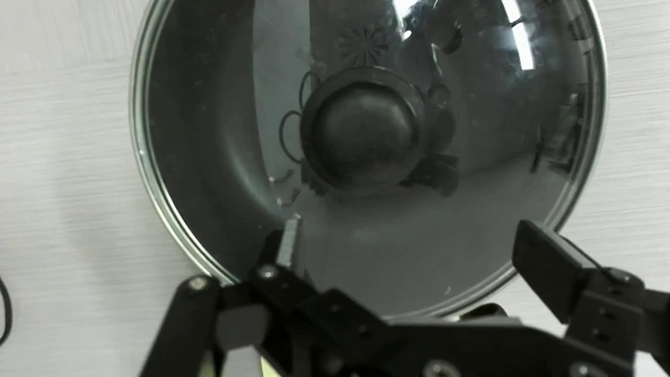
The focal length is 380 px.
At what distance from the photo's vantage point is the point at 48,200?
1.170 ft

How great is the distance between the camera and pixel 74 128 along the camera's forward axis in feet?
1.109

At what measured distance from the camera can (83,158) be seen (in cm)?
34.4

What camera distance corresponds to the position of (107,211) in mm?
356

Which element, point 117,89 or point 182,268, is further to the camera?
point 182,268

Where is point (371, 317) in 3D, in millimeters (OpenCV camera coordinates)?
(8, 30, 90)

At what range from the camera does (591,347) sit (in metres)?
0.081

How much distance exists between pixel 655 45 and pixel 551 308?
0.284m

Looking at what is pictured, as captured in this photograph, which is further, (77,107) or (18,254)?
(18,254)

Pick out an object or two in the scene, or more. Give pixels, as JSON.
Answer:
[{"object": "lid", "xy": [361, 246]}]

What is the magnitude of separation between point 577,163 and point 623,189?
6.21 inches

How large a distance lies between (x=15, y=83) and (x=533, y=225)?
41.1cm

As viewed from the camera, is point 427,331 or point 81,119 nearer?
point 427,331

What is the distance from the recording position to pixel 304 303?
0.095m

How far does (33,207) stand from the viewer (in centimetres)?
35.9

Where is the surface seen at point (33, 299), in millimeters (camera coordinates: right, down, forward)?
(-303, 110, 385)

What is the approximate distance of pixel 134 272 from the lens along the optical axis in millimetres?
369

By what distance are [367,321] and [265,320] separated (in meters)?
0.039
